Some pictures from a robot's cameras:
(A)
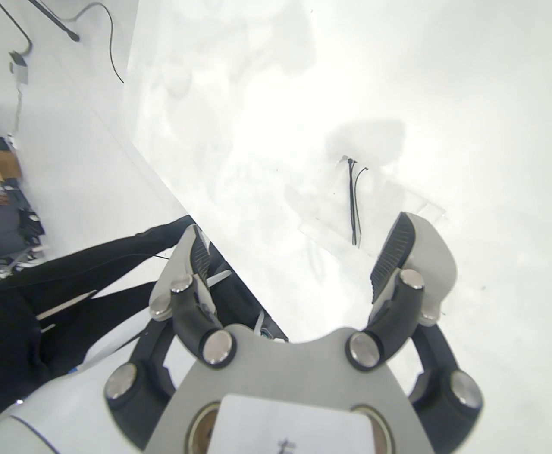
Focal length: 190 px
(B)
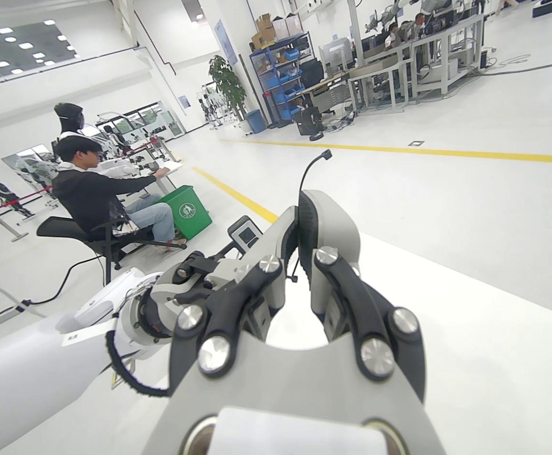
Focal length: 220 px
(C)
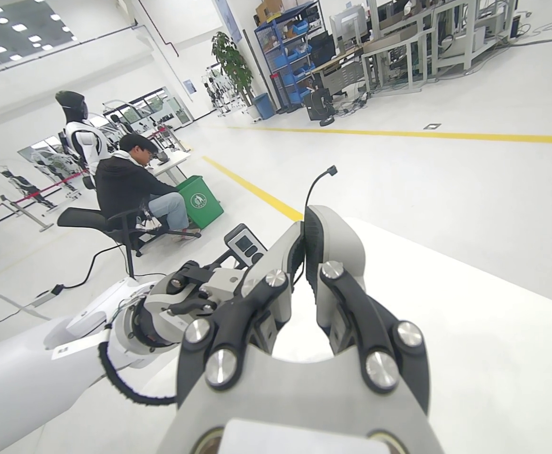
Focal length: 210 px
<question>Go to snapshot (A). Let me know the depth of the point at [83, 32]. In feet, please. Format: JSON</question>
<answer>{"answer_ft": 5}</answer>
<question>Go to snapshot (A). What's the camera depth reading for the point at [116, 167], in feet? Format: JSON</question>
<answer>{"answer_ft": 6}</answer>
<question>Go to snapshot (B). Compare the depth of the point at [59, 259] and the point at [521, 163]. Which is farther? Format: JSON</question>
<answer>{"answer": "point at [59, 259]"}</answer>
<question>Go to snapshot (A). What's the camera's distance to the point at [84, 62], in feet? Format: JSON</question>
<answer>{"answer_ft": 5}</answer>
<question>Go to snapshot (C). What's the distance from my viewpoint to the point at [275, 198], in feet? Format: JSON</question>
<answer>{"answer_ft": 7}</answer>
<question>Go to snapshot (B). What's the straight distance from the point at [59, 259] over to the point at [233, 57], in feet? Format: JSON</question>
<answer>{"answer_ft": 15}</answer>
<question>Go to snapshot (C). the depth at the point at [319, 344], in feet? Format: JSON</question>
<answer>{"answer_ft": 1}</answer>
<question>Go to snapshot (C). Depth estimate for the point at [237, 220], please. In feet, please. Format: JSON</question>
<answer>{"answer_ft": 7}</answer>
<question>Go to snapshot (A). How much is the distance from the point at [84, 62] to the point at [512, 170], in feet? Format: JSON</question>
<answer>{"answer_ft": 8}</answer>
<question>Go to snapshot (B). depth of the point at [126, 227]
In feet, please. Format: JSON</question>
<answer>{"answer_ft": 6}</answer>
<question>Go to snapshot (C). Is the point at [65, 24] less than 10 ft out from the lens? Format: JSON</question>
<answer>{"answer": false}</answer>
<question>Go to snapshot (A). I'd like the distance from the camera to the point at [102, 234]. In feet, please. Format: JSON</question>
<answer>{"answer_ft": 7}</answer>
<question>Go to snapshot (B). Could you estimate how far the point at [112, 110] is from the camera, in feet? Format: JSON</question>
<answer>{"answer_ft": 19}</answer>
